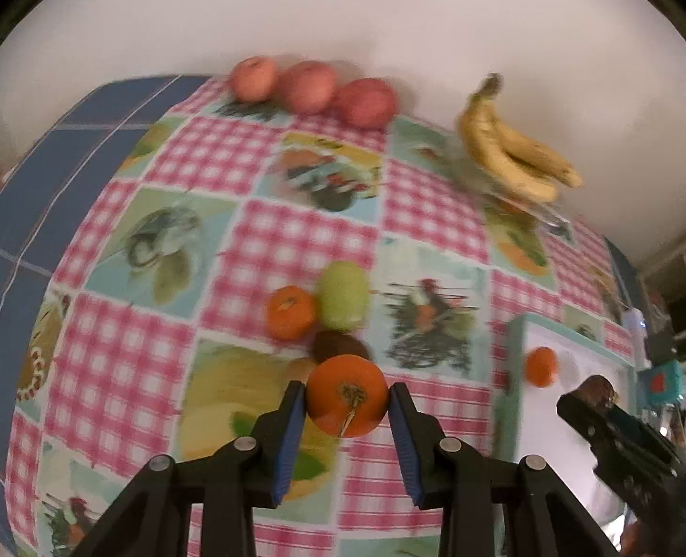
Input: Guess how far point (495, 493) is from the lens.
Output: Approximately 0.053 meters
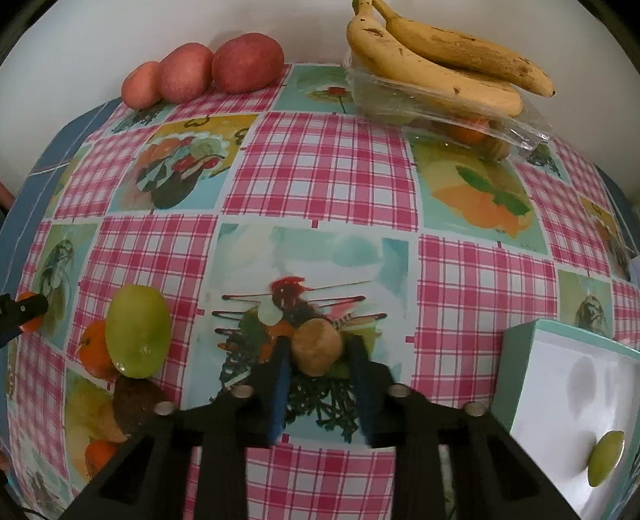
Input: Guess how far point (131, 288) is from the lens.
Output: Approximately 0.104 meters
